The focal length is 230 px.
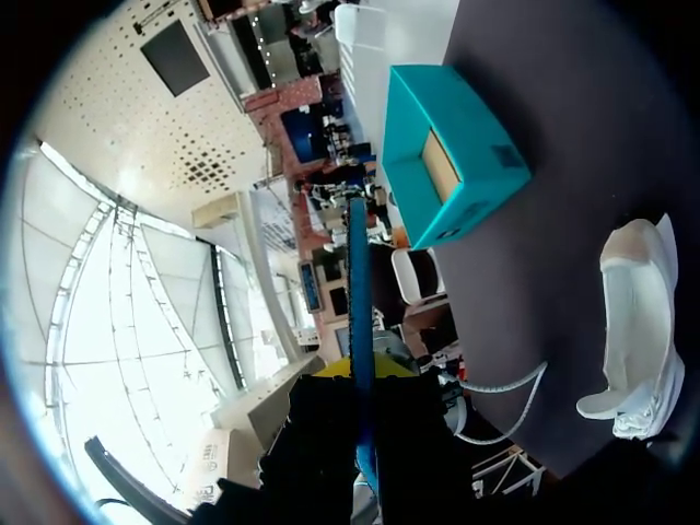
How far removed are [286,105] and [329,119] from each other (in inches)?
51.69

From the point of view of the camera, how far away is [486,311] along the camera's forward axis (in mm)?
554

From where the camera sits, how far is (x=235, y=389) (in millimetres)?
5828

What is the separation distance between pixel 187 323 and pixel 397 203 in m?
7.254

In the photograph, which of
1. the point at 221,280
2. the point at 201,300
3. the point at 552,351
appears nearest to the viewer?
the point at 552,351

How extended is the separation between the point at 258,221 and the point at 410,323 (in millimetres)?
6123

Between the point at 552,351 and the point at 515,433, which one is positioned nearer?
the point at 552,351

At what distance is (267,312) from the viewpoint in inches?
270.28

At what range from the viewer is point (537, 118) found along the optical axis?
0.207m

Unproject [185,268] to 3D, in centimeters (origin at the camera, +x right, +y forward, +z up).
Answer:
(-579.8, 571.1, 1.2)

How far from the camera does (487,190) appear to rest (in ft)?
0.975

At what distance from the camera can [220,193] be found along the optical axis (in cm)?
621.0

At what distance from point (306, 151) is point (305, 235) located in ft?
8.171

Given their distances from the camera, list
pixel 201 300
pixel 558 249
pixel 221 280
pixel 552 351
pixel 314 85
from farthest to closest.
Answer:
1. pixel 221 280
2. pixel 201 300
3. pixel 314 85
4. pixel 552 351
5. pixel 558 249

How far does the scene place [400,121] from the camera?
48.3cm

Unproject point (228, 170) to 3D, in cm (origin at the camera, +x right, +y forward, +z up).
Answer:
(-438.1, 585.2, 312.9)

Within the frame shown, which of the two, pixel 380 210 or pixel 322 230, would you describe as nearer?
pixel 380 210

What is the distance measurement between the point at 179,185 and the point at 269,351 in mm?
6652

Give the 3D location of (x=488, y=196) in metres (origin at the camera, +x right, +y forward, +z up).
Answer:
(0.196, 0.321, 0.117)

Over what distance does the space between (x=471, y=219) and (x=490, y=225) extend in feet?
0.165

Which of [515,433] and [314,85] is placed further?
[314,85]

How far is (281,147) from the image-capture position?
560.0 cm

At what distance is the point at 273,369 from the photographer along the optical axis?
6.931 m
